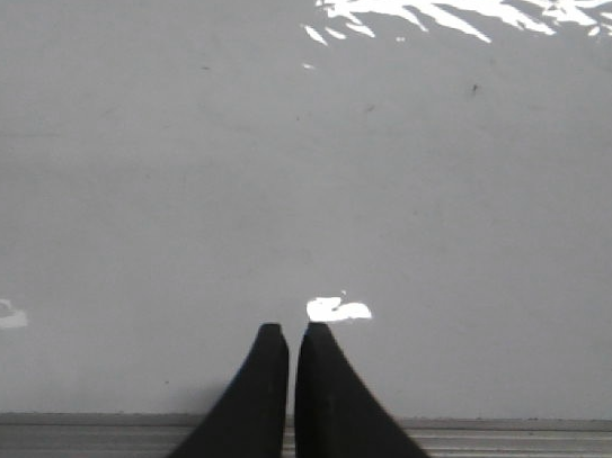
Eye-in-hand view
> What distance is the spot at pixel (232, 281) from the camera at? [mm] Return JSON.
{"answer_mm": 142}
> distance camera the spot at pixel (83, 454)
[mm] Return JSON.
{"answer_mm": 136}
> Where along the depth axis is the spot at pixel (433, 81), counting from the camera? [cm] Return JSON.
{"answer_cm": 15.1}
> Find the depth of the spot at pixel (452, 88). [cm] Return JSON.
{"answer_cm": 15.1}
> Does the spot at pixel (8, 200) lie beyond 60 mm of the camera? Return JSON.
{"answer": true}
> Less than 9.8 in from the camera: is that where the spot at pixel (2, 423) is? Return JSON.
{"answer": true}
